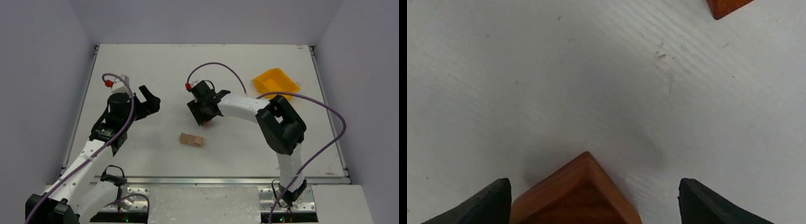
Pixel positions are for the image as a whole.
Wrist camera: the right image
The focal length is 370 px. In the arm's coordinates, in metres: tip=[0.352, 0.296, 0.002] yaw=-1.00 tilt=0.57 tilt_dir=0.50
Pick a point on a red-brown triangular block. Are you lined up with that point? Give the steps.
Red-brown triangular block: pixel (579, 214)
Where the gripper would land: (597, 178)
Offset right in the picture ~ -0.007 m
Offset up in the picture ~ -0.010 m
Picture right, in the arm's axes = (cos(yaw), sin(yaw)) = (cos(-1.00), sin(-1.00)) = (0.540, -0.841)
Picture up, in the arm's axes = (-sin(yaw), cos(yaw)) = (0.841, 0.540)
Move = offset right * picture right + offset up * picture up = -0.007 * (0.540, -0.841) + (-0.010) * (0.841, 0.540) = (-0.012, 0.000) m
New position = tip + move = (0.352, 0.296) + (-0.012, 0.000) = (0.340, 0.296) m
Length of the move = sqrt((-0.012)**2 + 0.000**2) = 0.012 m
Lined up (within 0.02 m)? 0.012 < 0.02, so yes
